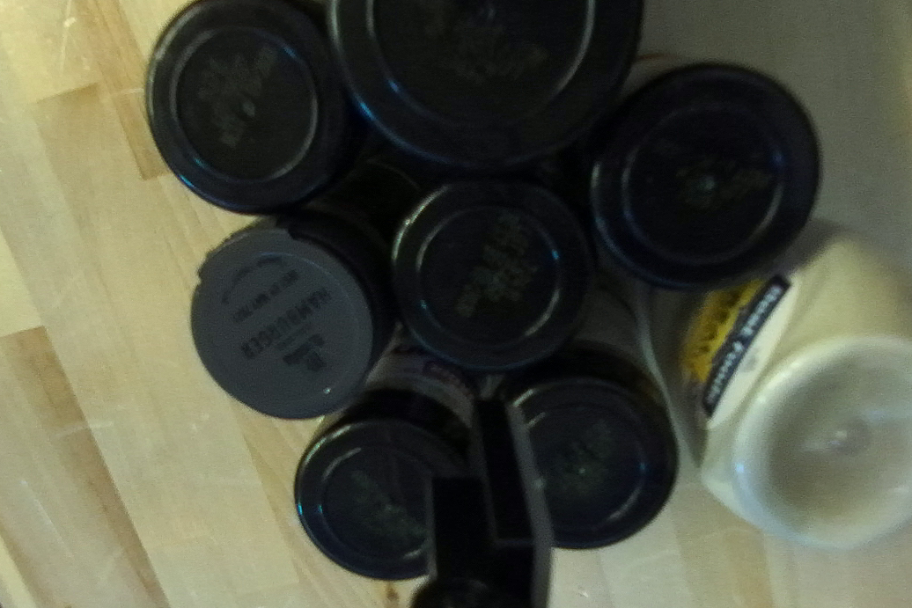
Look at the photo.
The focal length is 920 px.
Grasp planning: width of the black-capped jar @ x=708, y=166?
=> 4 cm
